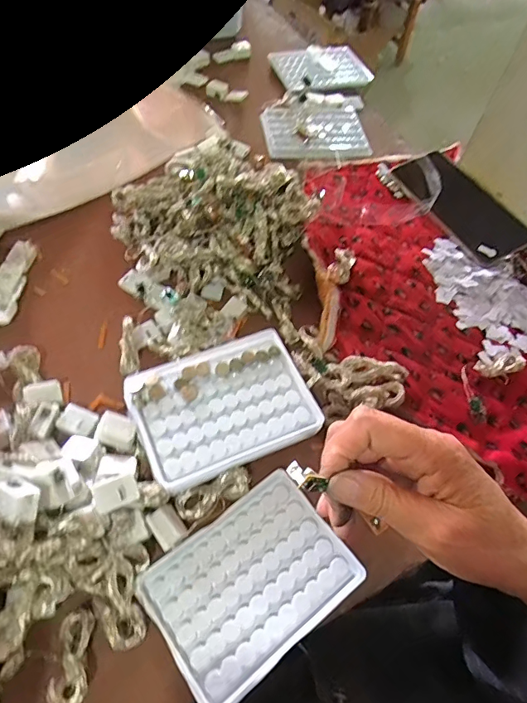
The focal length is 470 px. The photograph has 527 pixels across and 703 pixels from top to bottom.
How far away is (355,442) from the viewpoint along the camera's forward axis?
255 mm

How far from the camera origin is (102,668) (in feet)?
0.945

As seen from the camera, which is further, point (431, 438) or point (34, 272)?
point (34, 272)

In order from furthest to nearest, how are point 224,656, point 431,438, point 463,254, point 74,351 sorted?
point 463,254 → point 74,351 → point 224,656 → point 431,438

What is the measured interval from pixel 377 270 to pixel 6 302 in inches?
13.84

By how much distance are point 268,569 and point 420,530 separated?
0.412 feet

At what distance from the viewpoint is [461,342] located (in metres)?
0.440

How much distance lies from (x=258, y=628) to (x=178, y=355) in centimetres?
21.5

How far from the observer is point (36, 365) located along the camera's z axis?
1.280ft

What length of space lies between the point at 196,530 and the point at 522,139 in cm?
50.2

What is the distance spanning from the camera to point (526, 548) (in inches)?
9.76

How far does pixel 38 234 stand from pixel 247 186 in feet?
0.716

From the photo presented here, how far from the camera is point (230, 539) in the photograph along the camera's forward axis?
0.332m

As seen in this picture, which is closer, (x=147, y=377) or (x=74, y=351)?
(x=147, y=377)

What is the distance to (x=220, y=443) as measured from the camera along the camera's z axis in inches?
13.71

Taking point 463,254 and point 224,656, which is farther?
point 463,254

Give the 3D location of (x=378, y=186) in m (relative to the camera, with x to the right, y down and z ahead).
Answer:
(0.134, -0.193, 0.552)

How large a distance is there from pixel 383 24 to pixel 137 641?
96.68 inches

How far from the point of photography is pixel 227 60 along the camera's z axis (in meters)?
0.691

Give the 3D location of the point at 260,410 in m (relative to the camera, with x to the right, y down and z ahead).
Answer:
(-0.002, 0.046, 0.365)

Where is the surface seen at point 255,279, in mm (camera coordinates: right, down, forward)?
(-7, -67, 441)

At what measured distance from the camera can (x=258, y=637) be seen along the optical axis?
0.987ft

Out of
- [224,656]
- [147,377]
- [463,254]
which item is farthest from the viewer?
[463,254]
